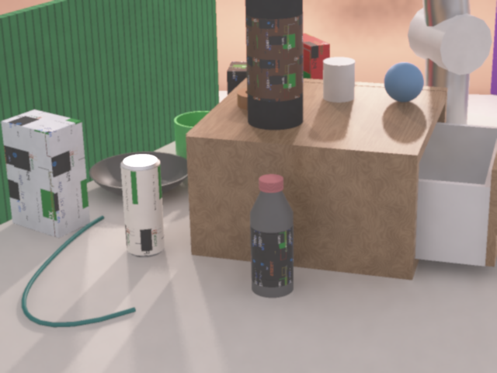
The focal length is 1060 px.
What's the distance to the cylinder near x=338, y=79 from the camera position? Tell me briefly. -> Around 1.52 meters.
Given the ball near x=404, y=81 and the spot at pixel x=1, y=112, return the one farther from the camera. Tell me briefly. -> Looks like the spot at pixel x=1, y=112.
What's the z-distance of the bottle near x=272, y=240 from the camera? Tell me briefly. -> 1.32 meters, roughly.
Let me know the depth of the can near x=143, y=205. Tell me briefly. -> Roughly 1.43 meters.
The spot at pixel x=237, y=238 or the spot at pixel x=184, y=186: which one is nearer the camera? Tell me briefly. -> Closer: the spot at pixel x=237, y=238
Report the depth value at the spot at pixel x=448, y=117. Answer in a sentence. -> It's 1.77 meters away.
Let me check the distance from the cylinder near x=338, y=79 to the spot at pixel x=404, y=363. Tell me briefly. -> Close to 0.48 meters.
